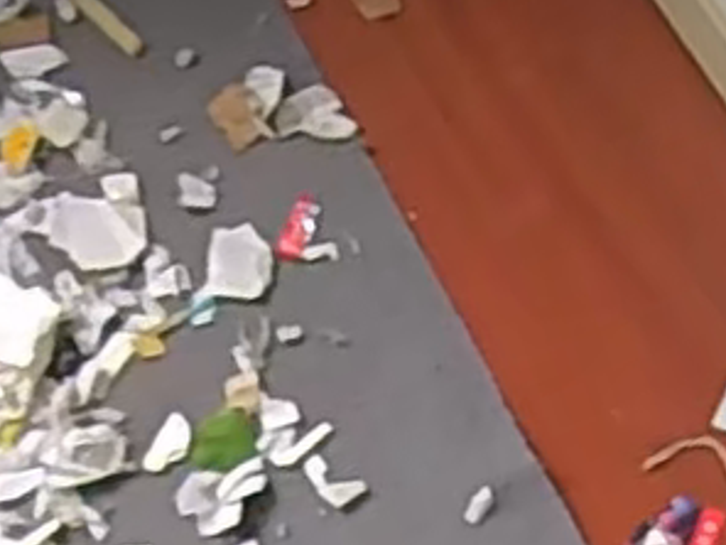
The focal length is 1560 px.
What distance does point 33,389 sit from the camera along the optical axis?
1.46 meters

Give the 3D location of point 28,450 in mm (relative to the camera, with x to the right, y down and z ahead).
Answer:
(-307, 164, 1451)

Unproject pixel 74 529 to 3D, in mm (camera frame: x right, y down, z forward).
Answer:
(-261, 233, 1425)

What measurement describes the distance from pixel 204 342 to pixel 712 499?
19.36 inches

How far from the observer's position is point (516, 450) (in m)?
1.41

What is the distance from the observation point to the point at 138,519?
1.43m

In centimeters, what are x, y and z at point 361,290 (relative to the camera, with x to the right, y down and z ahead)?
(-0.1, 1.8, 147.4)

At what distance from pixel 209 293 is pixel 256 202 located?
9.9 centimetres

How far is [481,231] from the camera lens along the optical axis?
147.8cm

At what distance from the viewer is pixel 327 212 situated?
4.932 ft

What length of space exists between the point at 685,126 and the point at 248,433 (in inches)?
19.85

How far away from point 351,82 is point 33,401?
434 millimetres

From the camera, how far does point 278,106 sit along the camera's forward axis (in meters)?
1.53

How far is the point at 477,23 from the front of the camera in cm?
156.0

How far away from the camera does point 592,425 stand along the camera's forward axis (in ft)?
4.61

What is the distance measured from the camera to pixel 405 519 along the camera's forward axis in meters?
1.39
